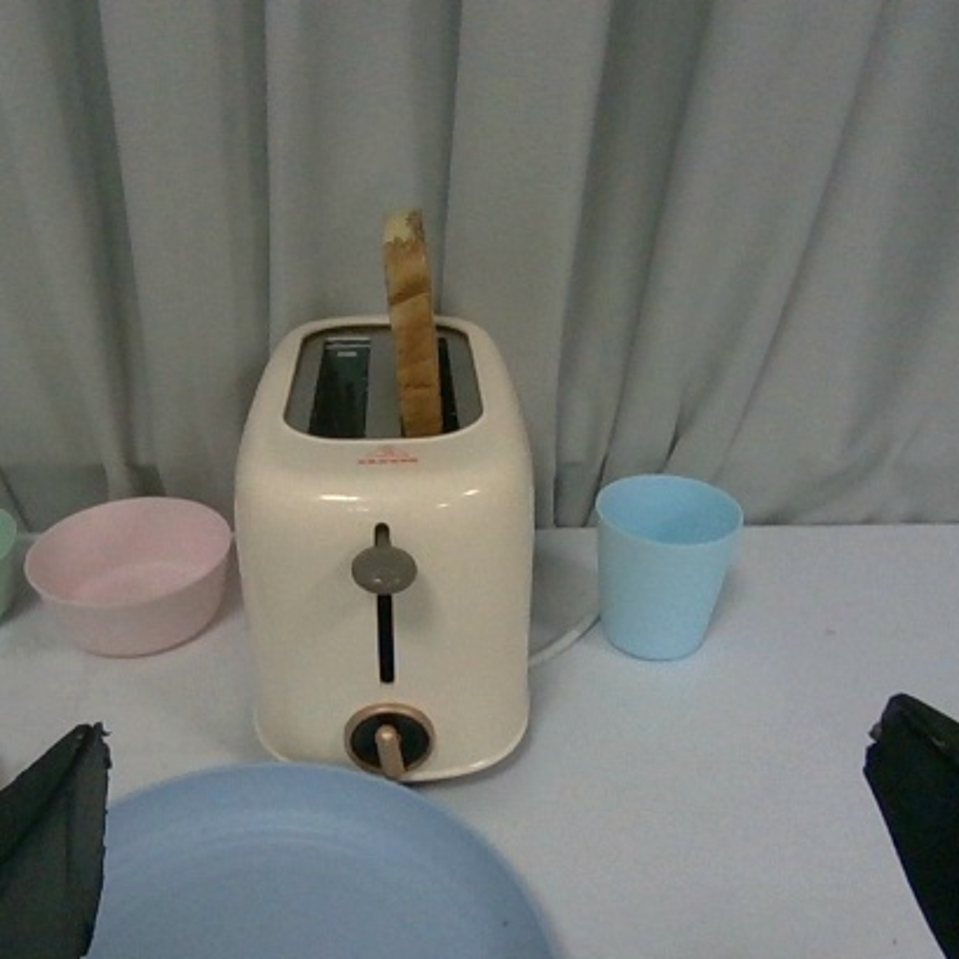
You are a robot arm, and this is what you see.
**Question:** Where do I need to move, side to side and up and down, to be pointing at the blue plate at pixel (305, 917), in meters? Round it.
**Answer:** left: 0.04 and down: 0.25

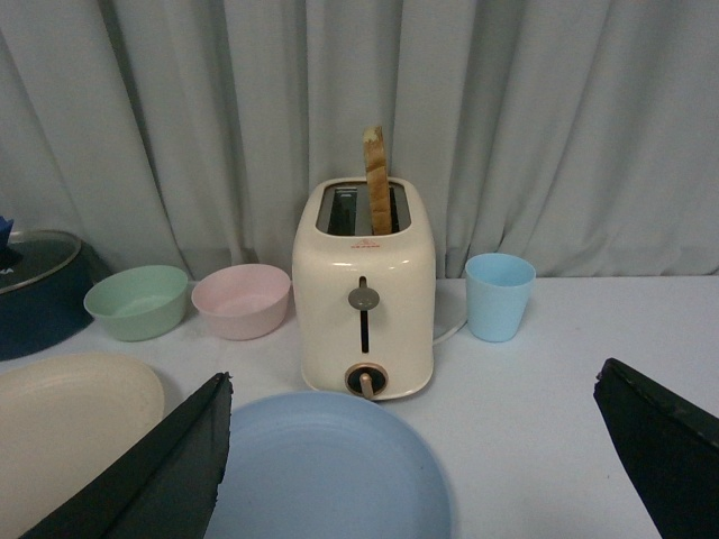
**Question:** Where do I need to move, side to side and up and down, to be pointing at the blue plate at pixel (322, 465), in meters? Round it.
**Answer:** left: 0.04 and down: 0.25

